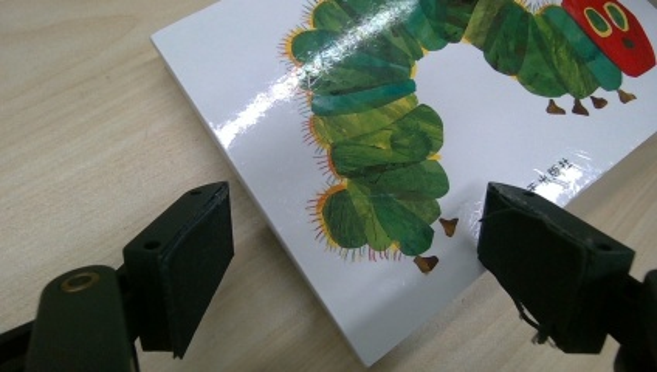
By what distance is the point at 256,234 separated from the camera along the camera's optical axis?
11.4 centimetres

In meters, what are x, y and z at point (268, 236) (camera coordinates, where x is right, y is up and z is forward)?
(-0.020, -0.017, 0.115)

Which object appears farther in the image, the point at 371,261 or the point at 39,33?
the point at 39,33

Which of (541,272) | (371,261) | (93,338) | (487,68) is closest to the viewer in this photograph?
(93,338)

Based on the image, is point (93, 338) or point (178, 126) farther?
point (178, 126)

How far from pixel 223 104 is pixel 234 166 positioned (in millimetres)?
20

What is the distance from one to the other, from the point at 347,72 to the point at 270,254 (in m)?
0.066

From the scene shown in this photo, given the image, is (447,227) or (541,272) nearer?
(541,272)

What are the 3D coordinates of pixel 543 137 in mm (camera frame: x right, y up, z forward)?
(74, 17, 115)

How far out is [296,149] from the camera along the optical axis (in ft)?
0.328

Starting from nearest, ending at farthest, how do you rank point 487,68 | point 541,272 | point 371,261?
point 541,272
point 371,261
point 487,68

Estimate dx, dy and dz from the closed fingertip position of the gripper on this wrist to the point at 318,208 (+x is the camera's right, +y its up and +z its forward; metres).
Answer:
(-0.013, 0.000, -0.016)

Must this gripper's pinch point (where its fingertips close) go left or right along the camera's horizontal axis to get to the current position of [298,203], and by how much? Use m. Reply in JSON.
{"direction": "left", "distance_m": 0.019}

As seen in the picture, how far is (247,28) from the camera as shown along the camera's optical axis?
4.42 inches

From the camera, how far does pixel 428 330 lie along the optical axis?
0.112 metres

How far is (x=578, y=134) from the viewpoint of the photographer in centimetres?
11.8

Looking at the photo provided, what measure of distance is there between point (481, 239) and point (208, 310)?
0.084 m

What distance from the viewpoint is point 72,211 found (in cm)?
10.6

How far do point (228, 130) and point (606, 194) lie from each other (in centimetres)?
16.6

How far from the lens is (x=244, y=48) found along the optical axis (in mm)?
109

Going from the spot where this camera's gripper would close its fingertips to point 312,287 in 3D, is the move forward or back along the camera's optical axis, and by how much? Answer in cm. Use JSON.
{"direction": "back", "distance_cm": 2.2}

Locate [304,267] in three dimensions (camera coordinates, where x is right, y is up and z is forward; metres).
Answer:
(-0.006, -0.022, 0.091)

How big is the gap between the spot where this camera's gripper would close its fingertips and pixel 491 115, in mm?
55

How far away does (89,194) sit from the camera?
0.109 metres

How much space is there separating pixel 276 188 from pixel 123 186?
0.057m

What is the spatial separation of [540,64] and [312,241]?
11.2 centimetres

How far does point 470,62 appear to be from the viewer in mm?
123
